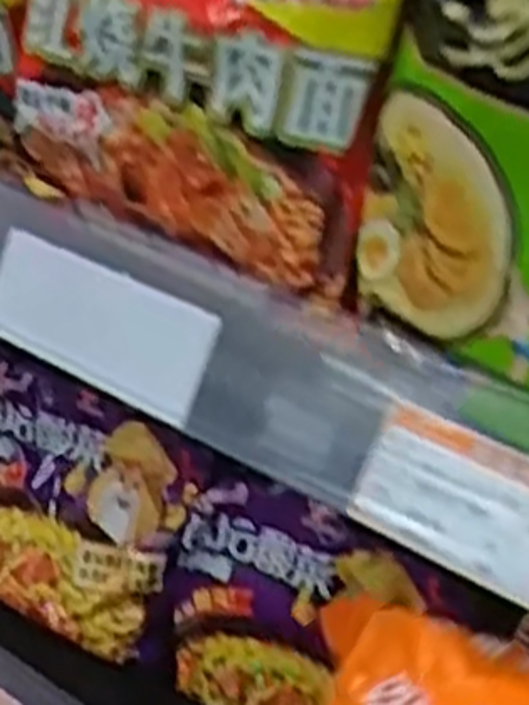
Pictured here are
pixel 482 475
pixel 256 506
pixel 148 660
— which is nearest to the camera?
pixel 482 475

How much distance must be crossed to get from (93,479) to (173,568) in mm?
64

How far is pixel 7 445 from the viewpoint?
0.593m

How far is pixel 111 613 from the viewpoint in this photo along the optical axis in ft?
1.827

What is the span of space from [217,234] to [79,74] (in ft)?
0.226

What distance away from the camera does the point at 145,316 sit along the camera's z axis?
0.399m

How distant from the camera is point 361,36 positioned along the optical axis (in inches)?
13.55

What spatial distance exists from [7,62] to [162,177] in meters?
0.086

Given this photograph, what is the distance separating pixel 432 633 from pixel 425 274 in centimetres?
10.8

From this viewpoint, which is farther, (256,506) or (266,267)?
(256,506)

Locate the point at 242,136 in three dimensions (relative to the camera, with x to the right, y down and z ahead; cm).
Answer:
(-0.7, -6.3, 36.0)

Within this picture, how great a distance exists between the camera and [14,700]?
53.1 cm

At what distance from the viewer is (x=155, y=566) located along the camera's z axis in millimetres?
546

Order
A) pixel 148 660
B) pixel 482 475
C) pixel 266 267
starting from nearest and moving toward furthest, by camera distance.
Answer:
pixel 482 475, pixel 266 267, pixel 148 660

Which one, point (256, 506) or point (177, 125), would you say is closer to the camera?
point (177, 125)

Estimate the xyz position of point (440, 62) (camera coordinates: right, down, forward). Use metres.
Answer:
(0.044, -0.072, 0.312)

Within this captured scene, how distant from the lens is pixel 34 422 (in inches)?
22.83

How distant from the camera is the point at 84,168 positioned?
0.405 metres

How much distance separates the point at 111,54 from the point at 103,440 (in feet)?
0.756

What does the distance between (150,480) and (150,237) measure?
17.9cm

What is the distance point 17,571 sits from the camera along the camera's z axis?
0.576m

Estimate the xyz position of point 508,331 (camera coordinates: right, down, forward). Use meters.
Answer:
(0.065, -0.005, 0.327)

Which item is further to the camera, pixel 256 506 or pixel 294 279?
pixel 256 506
